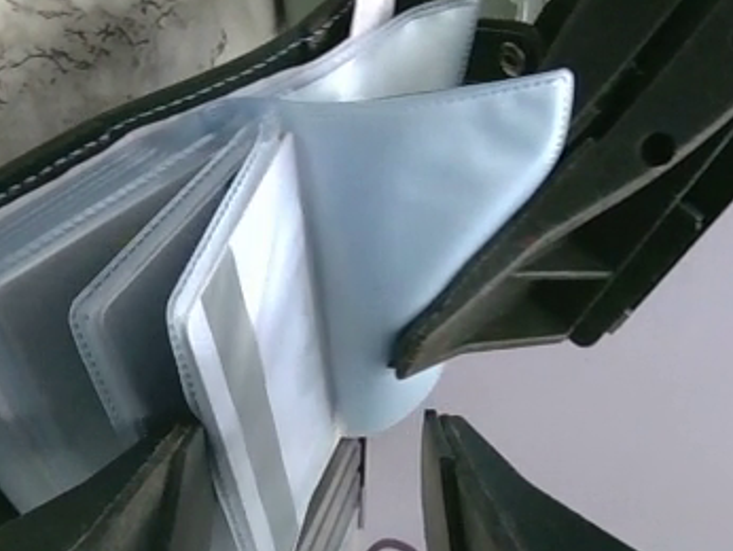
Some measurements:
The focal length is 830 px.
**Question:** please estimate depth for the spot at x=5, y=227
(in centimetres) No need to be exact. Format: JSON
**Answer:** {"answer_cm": 14}

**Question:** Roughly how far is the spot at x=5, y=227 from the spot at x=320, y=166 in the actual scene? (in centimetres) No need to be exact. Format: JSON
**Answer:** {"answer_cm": 6}

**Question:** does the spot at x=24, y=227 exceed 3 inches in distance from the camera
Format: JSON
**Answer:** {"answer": true}

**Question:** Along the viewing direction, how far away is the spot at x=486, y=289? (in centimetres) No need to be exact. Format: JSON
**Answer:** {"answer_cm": 19}

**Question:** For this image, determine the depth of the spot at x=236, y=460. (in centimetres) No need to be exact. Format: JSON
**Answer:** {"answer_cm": 15}

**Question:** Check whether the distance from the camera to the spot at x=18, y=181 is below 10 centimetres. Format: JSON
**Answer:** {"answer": false}

